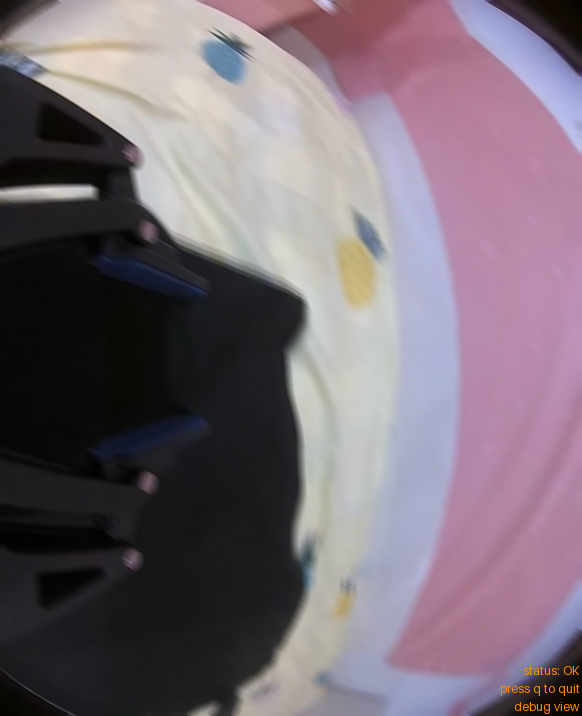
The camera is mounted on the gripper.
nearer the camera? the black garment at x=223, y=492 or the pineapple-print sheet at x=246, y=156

The black garment

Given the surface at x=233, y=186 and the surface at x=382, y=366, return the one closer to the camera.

The surface at x=233, y=186

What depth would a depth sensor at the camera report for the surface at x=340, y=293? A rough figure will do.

374 millimetres

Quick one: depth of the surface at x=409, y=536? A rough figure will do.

431 millimetres

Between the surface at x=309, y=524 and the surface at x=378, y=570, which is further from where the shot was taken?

The surface at x=378, y=570

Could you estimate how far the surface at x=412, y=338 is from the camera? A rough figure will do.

466 millimetres

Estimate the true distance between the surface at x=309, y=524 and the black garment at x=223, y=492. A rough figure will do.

248 millimetres

